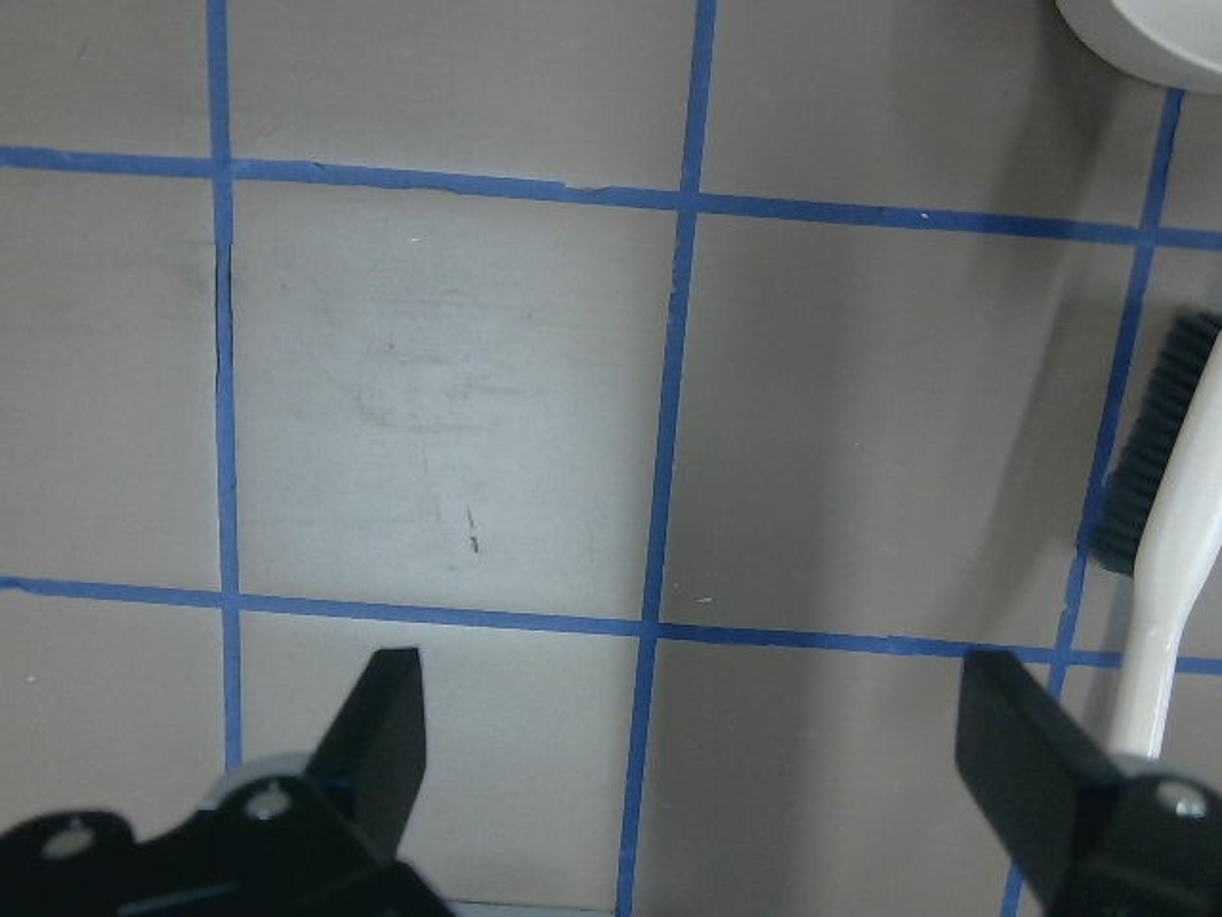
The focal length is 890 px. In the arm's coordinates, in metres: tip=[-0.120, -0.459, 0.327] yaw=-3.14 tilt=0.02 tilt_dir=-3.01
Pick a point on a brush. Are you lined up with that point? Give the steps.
Brush: pixel (1156, 533)
Spot straight below the gripper: (647, 405)
Error right in the picture ≈ 0.248 m
Error up in the picture ≈ -0.060 m
Picture right, in the arm's axes = (cos(yaw), sin(yaw)) = (cos(-3.14), sin(-3.14)) = (-1.000, -0.002)
Picture up, in the arm's axes = (-sin(yaw), cos(yaw)) = (0.002, -1.000)
Move = error right · picture right + error up · picture up = 0.248 · (-1.000, -0.002) + (-0.060) · (0.002, -1.000) = (-0.248, 0.060) m
New position = tip + move = (-0.120, -0.459) + (-0.248, 0.060) = (-0.368, -0.399) m
Distance to move = √((-0.248)² + 0.060²) = 0.255 m
Lined up (within 0.02 m)? 0.255 ≥ 0.02, so no
